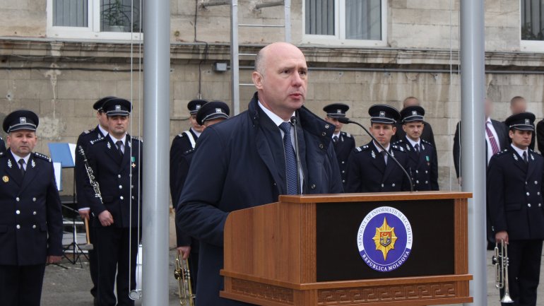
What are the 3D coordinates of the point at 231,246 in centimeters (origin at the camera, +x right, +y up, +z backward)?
(-15, -34, -651)

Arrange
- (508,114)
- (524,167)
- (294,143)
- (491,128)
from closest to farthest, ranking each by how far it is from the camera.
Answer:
(294,143)
(524,167)
(491,128)
(508,114)

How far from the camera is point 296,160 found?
23.3ft

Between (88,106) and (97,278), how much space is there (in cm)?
710

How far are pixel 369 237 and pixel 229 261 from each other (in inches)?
28.8

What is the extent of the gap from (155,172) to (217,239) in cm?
279

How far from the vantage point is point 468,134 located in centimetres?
1090

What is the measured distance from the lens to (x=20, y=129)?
1481cm

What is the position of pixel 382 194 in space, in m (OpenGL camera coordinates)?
(0.38, -0.14, -6.13)

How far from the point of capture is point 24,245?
14426 millimetres

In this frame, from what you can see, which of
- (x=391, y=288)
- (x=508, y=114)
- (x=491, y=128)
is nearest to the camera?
(x=391, y=288)

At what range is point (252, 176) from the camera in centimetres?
701

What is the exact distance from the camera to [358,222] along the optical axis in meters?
5.99

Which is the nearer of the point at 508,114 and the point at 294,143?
the point at 294,143

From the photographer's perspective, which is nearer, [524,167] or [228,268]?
[228,268]

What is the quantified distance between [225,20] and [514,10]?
222 inches

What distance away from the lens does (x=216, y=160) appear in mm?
7033

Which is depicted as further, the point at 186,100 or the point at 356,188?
the point at 186,100

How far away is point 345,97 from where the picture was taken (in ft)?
89.7

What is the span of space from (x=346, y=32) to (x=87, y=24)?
15.8 feet

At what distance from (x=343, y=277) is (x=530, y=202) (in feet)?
36.4

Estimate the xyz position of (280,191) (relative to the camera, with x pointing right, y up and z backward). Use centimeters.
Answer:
(3, -15, -696)

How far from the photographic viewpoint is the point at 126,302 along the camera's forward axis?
56.2 ft
